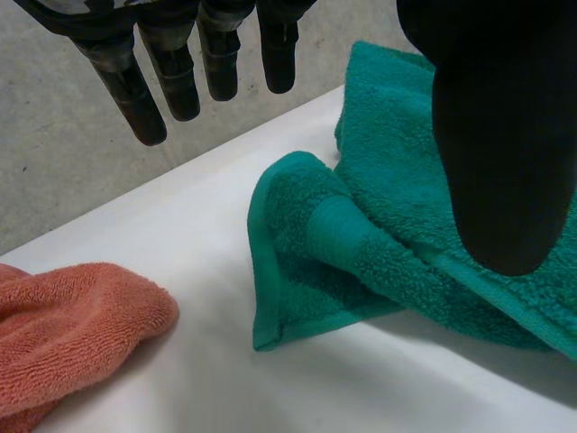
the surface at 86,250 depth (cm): 41.9
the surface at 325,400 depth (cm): 15.6
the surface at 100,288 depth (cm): 23.9
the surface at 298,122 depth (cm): 64.0
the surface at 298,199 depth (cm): 20.1
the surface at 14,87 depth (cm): 50.6
